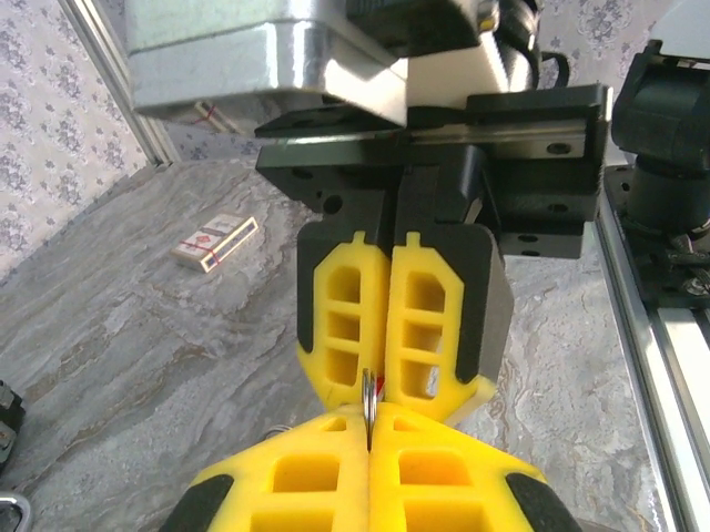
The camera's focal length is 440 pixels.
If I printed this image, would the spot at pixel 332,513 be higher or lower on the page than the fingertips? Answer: The spot at pixel 332,513 is lower in the image.
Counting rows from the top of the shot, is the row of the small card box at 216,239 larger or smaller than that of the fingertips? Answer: The row number is smaller for the small card box at 216,239.
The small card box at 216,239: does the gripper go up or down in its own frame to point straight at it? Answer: For pointing at the small card box at 216,239, the required vertical shift in gripper coordinates is down.
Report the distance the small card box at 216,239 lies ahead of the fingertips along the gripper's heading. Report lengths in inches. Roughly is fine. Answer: The approach-axis offset between the TCP and the small card box at 216,239 is 15 inches.
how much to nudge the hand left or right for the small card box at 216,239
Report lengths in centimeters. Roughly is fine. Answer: Taken left-right from the claw, the small card box at 216,239 is located 17 centimeters left.
